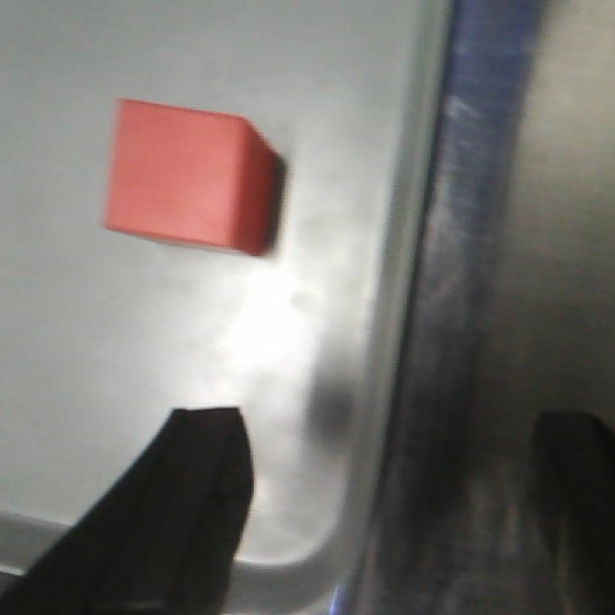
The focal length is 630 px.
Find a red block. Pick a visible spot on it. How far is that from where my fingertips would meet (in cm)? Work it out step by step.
Where the fingertips would meet: at (380, 444), depth ≈ 12.0 cm
Red block: at (192, 172), depth ≈ 16.6 cm
Forward = object depth - fingertip depth = 16.6 - 12.0 = 4.6 cm
Right of the fingertips ≈ -4.9 cm
Down from the fingertips ≈ -6.0 cm
Distance = sqrt(forward^2 + right^2 + down^2) = sqrt(4.6^2 + (-4.9)^2 + (-6.0)^2) = 9.0 cm
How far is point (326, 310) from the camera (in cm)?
20.1
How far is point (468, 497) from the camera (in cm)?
20.4
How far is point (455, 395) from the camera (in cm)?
20.0
